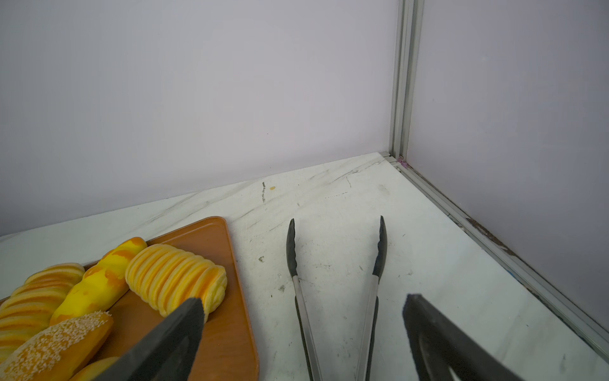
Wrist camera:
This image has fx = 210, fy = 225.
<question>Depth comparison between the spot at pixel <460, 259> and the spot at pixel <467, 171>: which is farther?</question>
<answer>Of the spot at pixel <460, 259> and the spot at pixel <467, 171>, the one with the larger depth is the spot at pixel <467, 171>.</answer>
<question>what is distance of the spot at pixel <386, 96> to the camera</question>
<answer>The camera is separated from the spot at pixel <386, 96> by 48.3 centimeters.</answer>
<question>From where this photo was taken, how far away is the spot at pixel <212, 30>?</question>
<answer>Along the camera's viewing axis, the spot at pixel <212, 30> is 37.8 centimeters out.</answer>
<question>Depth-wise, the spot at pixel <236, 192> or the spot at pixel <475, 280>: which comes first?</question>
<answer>Of the spot at pixel <236, 192> and the spot at pixel <475, 280>, nearest the camera position is the spot at pixel <475, 280>.</answer>
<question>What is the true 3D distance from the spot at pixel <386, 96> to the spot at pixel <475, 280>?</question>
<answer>In the real scene, the spot at pixel <386, 96> and the spot at pixel <475, 280> are separated by 37.8 centimeters, point to point.</answer>
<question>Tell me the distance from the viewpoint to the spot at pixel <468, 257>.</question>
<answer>The spot at pixel <468, 257> has a depth from the camera of 26.1 centimeters.</answer>
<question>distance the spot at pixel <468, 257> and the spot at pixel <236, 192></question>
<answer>The vector from the spot at pixel <468, 257> to the spot at pixel <236, 192> has a length of 39.8 centimeters.</answer>
